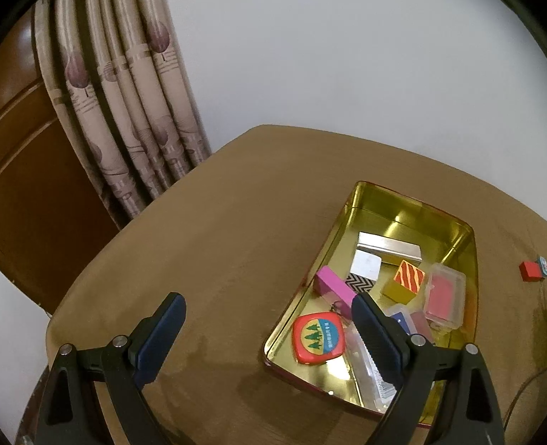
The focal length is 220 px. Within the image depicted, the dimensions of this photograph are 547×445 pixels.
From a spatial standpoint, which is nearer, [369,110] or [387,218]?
[387,218]

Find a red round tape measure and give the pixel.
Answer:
[317,338]

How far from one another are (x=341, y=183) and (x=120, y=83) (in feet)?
2.246

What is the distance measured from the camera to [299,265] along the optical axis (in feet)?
0.791

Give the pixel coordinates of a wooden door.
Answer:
(21, 151)

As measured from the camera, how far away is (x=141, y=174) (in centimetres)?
63.5

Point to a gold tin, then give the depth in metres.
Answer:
(405, 205), 0.240 metres

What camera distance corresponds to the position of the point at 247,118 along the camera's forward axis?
618 millimetres

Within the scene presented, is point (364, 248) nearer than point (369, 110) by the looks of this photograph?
Yes

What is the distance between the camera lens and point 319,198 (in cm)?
32.2

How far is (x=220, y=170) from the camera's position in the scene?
0.417 metres

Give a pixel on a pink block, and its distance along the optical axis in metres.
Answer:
(334, 289), 0.175 metres

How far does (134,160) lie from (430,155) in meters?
0.843

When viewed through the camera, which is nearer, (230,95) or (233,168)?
(233,168)

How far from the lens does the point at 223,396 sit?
0.144 m

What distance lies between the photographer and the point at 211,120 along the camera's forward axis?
0.691 meters

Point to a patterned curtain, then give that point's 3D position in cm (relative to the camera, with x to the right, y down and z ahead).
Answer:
(127, 116), at (-44.7, -33.5, 50.6)

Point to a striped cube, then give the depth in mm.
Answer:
[405,282], 172 mm

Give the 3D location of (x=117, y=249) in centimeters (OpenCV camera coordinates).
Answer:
(-25.6, 4.2, 29.1)

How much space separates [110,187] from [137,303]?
0.561 metres

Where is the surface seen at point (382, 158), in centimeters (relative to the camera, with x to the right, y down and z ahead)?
(22.2, -13.2, 39.7)

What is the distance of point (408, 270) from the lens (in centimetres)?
18.0

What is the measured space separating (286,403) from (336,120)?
552 mm
